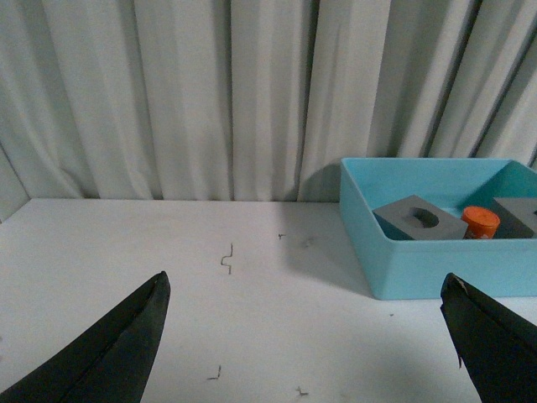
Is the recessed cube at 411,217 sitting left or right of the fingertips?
right
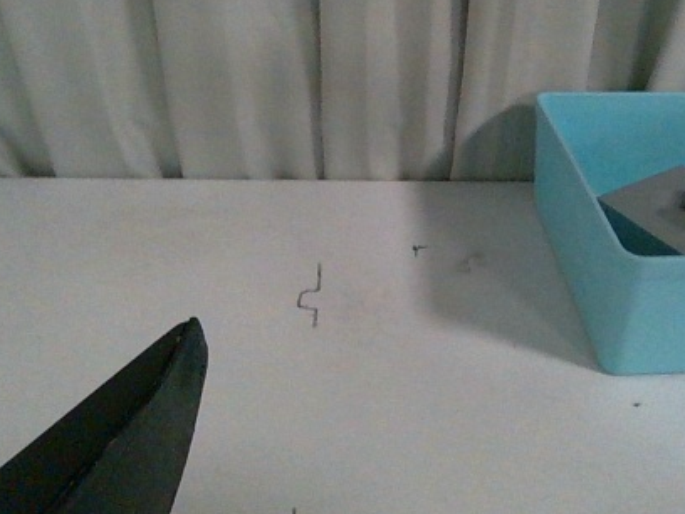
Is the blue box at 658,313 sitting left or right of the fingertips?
right
